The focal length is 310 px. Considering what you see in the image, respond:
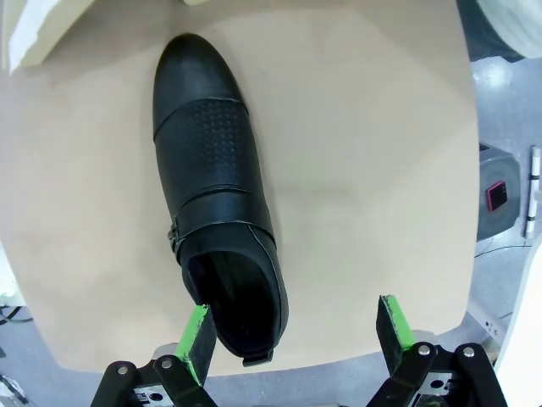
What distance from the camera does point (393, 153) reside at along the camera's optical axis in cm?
27.6

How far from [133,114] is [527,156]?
1694 mm

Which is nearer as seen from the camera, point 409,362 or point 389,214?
point 409,362

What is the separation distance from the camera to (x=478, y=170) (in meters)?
0.282

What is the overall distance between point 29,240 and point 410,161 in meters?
0.447

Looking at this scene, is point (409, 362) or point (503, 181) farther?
point (503, 181)

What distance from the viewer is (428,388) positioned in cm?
7.9

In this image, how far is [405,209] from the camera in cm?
29.2

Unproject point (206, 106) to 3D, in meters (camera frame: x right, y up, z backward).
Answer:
(-0.048, 0.078, -0.217)

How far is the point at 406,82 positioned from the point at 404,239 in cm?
16.0

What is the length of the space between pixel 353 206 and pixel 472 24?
0.395 metres

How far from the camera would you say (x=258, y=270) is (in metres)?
0.207

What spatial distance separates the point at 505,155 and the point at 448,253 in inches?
28.64

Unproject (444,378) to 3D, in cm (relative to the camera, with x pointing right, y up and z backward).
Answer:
(5.6, -5.4, -7.7)

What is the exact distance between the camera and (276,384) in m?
1.405

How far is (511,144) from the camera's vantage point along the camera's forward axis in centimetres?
113.0

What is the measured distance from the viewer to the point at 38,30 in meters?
0.150

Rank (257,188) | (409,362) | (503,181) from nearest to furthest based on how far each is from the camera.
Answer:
(409,362) → (257,188) → (503,181)

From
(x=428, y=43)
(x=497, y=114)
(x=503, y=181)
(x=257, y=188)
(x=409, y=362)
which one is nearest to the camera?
(x=409, y=362)

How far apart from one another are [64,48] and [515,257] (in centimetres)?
193.3

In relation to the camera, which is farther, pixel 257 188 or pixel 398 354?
pixel 257 188

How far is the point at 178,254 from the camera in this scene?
0.695ft

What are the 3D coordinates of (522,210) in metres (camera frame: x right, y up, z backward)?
(1.320, 0.003, -1.220)
